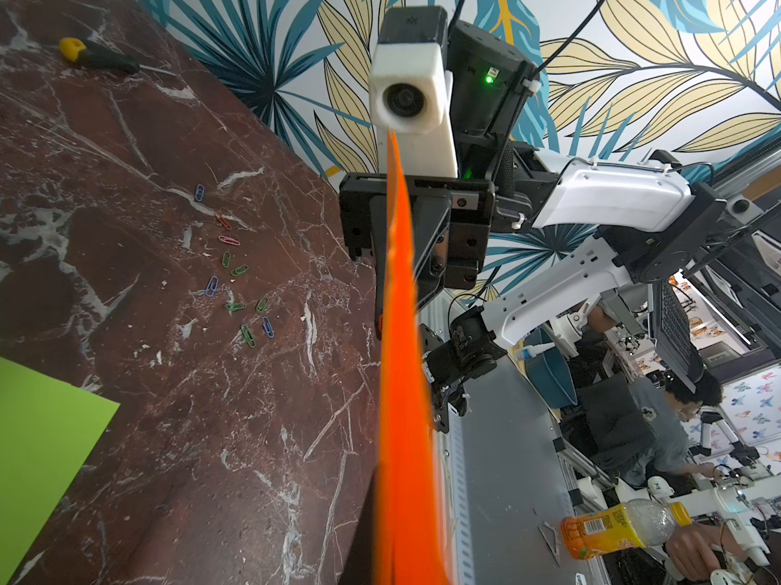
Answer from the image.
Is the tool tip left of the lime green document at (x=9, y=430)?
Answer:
nope
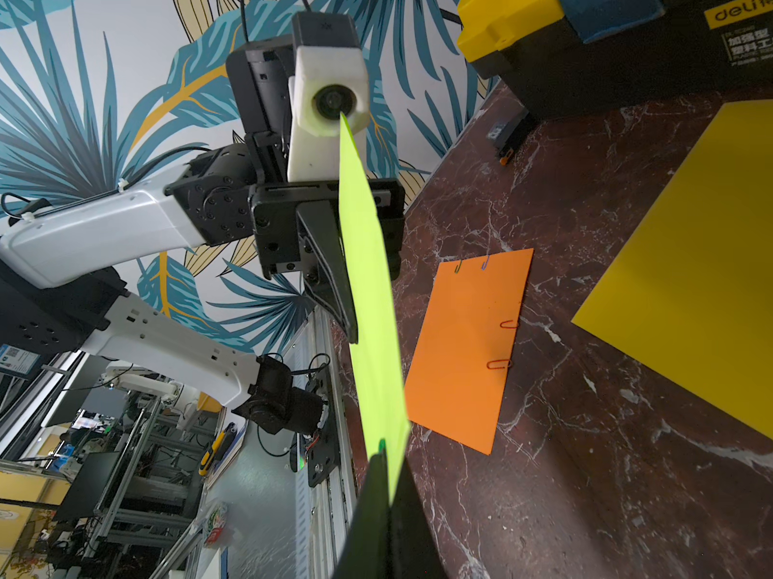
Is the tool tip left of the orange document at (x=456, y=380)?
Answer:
yep
